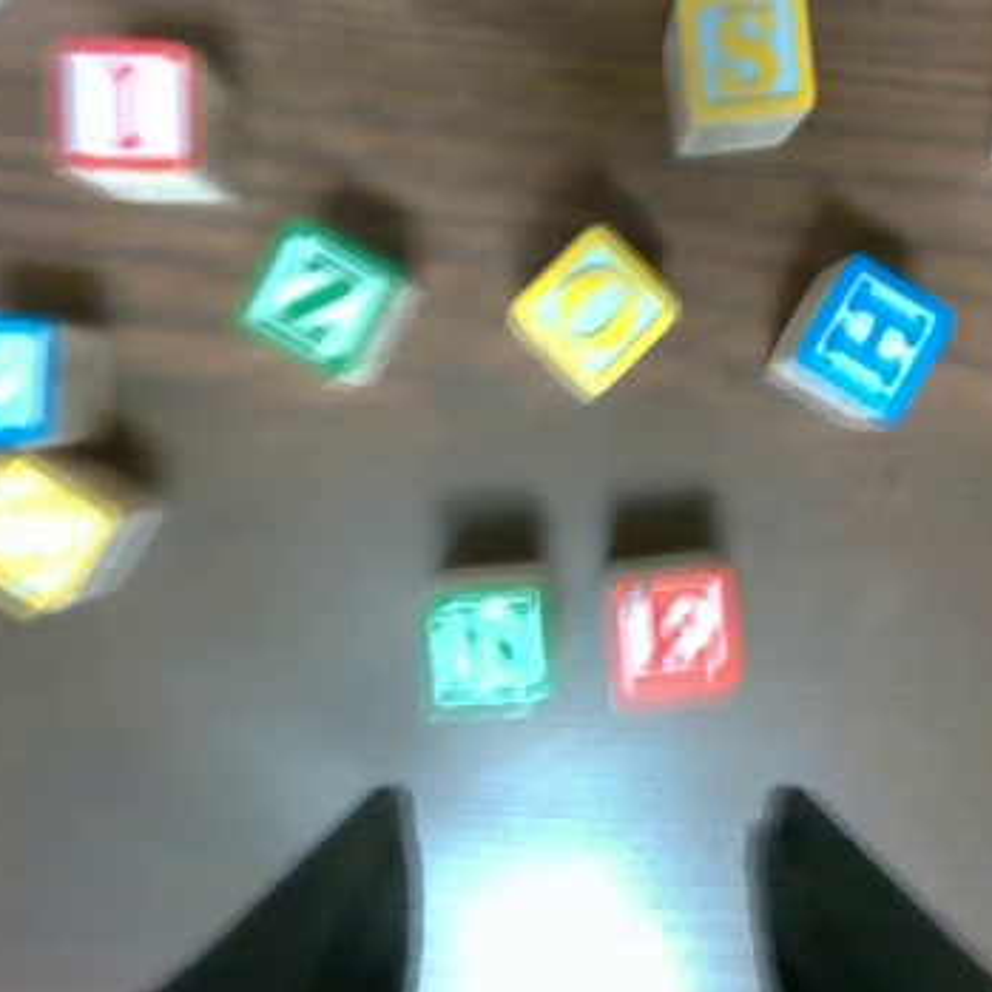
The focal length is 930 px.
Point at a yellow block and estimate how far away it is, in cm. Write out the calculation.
Location: (592, 311)
Opposite edges: (546, 360), (644, 261)
Size in the image = sqrt((644 - 546)^2 + (360 - 261)^2) = 139 px
Actual size: about 3.3 cm
Depth = focal length * actual size / size in the image = 930 * 3.3 / 139 = 22.1 cm
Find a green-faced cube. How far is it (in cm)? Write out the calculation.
Location: (328, 308)
Opposite edges: (299, 360), (359, 247)
Size in the image = sqrt((359 - 299)^2 + (360 - 247)^2) = 128 px
Actual size: about 3.0 cm
Depth = focal length * actual size / size in the image = 930 * 3.0 / 128 = 21.8 cm
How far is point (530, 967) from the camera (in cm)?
27.1
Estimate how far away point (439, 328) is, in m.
0.250
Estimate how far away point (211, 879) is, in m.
0.265
